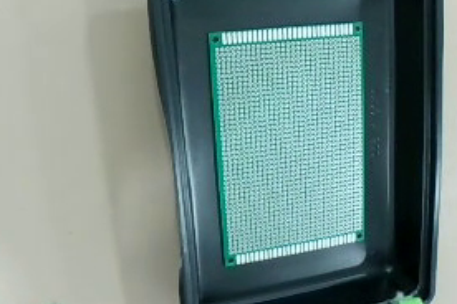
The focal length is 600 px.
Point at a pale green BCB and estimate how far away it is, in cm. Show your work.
Pixel: (288, 146)
Endpoints: (285, 26), (298, 254)
Apparent size = sqrt((298 - 285)^2 + (254 - 26)^2) = 228 px
Real size ≈ 11.9 cm
Distance = focal length * real size / apparent size = 600 * 11.9 / 228 = 31.3 cm
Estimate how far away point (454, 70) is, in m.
0.32
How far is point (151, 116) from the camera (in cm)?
27.7
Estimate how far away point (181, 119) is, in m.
0.25
